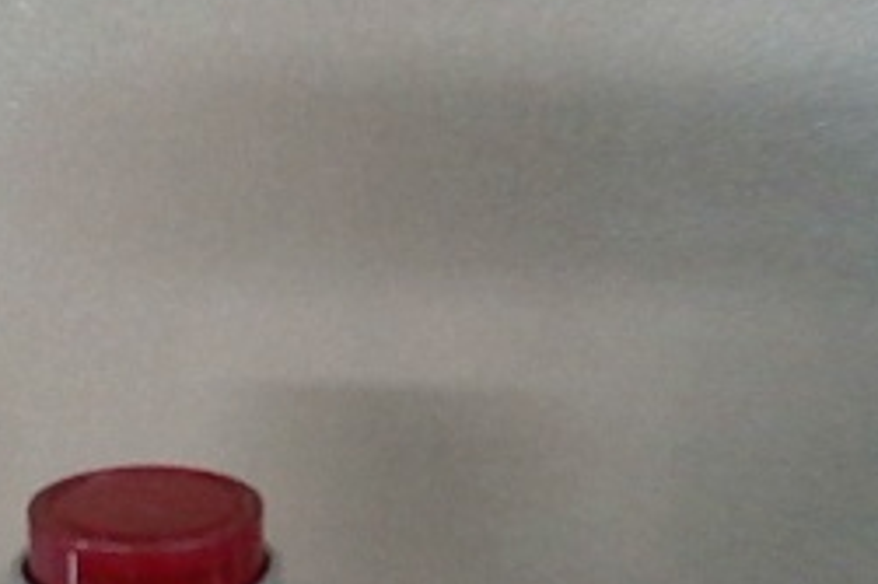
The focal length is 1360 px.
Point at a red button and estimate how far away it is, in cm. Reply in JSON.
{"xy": [141, 536], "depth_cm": 12.9}
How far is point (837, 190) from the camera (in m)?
0.21
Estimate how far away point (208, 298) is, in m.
0.21
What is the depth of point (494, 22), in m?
0.20
